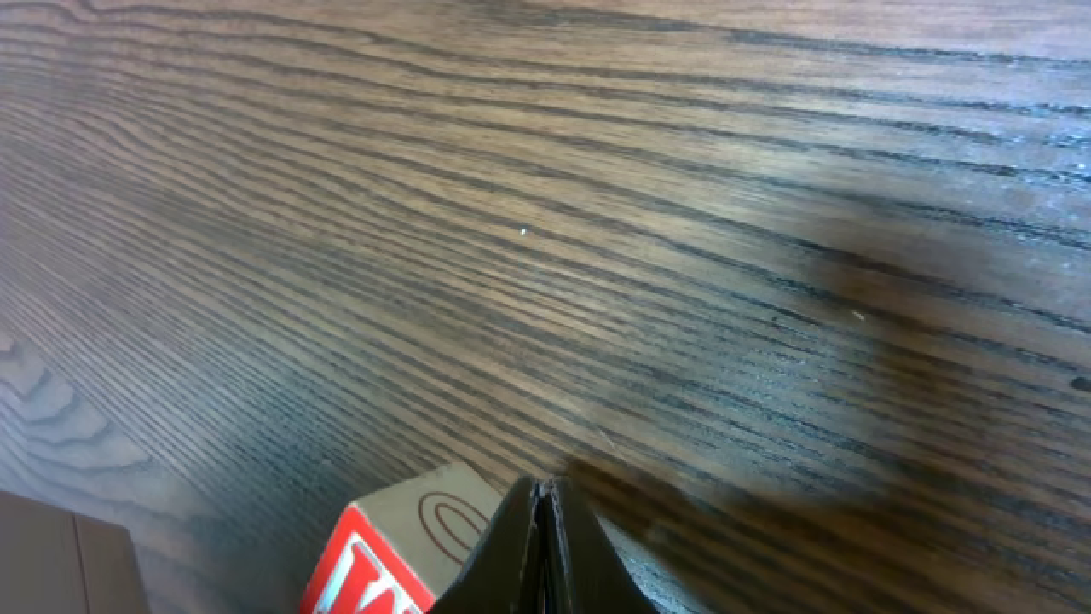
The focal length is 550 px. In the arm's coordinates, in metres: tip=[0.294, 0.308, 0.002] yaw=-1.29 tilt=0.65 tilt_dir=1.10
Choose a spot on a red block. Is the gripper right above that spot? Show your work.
Red block: at (384, 563)
Spot straight below the gripper: (571, 487)
Offset right in the picture: about -0.019 m
Offset up in the picture: about -0.007 m
Picture right, in the arm's axes = (cos(yaw), sin(yaw)) = (cos(-1.29), sin(-1.29)) = (0.277, -0.961)
Picture up, in the arm's axes = (-sin(yaw), cos(yaw)) = (0.961, 0.277)
Move = offset right * picture right + offset up * picture up = -0.019 * (0.277, -0.961) + (-0.007) * (0.961, 0.277) = (-0.012, 0.016) m
New position = tip + move = (0.294, 0.308) + (-0.012, 0.016) = (0.282, 0.324) m
Distance to move = sqrt((-0.012)^2 + 0.016^2) = 0.02000 m
Lined up (within 0.02 m)? 0.02000 >= 0.02, so no
